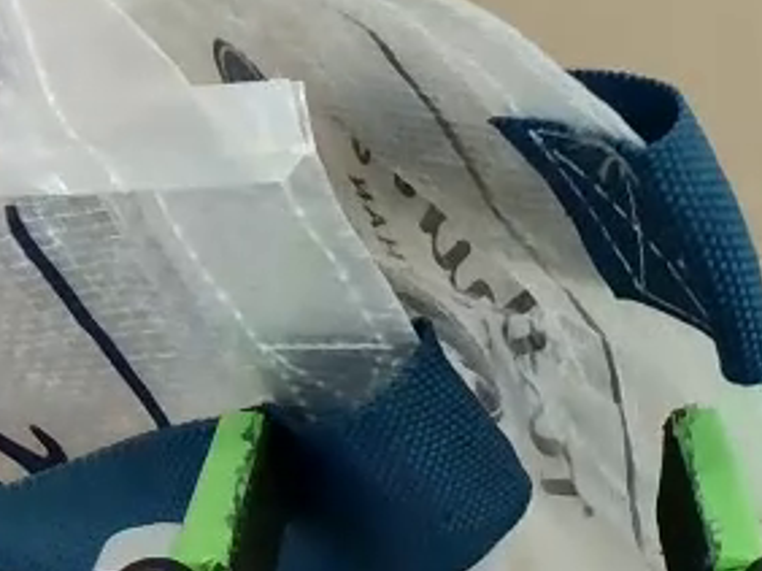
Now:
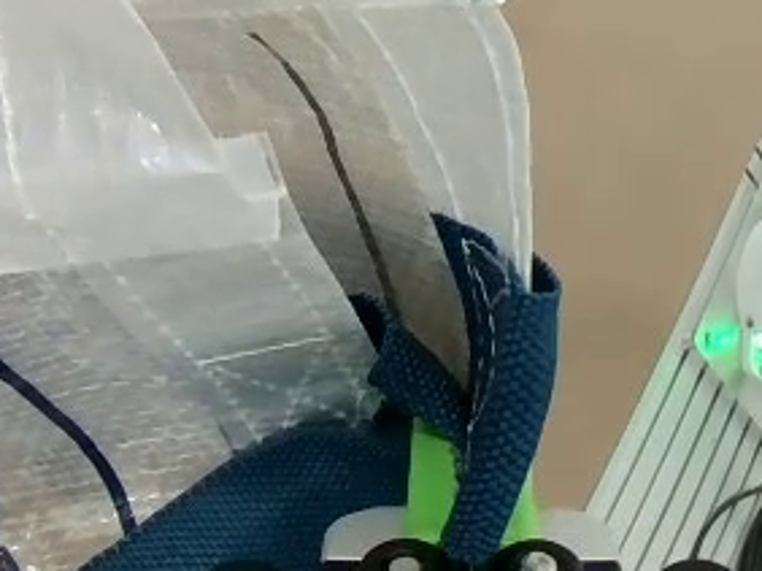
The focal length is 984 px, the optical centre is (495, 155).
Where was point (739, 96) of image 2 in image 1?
out of view
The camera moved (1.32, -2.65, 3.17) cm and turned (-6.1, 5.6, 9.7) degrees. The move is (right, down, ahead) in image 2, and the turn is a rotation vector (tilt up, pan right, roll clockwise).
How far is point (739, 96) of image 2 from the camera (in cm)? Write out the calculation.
Same point in image 1: out of view, so can't triangulate
Depth ≈ 66.4 cm
